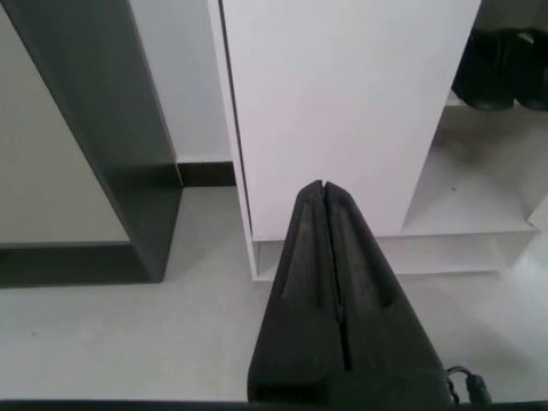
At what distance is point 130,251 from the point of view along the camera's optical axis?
69.2cm

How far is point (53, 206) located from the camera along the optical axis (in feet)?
1.76

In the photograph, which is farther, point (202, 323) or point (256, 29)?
point (202, 323)

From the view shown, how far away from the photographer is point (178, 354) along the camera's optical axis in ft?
2.02

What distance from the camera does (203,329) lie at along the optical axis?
2.105 ft

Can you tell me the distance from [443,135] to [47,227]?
0.72 metres

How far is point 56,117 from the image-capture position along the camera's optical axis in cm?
43.2

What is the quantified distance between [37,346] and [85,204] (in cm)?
28.7

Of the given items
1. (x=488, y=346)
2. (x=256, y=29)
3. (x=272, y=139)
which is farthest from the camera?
(x=488, y=346)

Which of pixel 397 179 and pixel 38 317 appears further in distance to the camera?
pixel 38 317

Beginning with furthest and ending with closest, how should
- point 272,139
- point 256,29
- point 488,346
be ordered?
point 488,346 > point 272,139 > point 256,29

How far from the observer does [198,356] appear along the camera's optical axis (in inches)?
24.06

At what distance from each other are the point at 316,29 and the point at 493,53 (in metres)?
0.32

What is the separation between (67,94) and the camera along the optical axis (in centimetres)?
42.3

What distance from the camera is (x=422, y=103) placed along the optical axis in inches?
16.64

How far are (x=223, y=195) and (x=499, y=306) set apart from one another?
0.60 meters

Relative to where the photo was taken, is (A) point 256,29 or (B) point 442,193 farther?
(B) point 442,193

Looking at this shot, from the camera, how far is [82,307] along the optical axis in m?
0.68

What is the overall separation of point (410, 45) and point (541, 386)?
1.871 feet

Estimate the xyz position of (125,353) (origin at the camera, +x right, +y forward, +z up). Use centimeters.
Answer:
(-24.5, 62.2, -24.4)

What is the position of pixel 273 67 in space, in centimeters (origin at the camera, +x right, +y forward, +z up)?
(0.0, 38.9, 14.2)

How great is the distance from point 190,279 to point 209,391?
20.6 centimetres

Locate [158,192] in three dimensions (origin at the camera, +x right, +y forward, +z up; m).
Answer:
(-0.213, 0.702, 0.024)
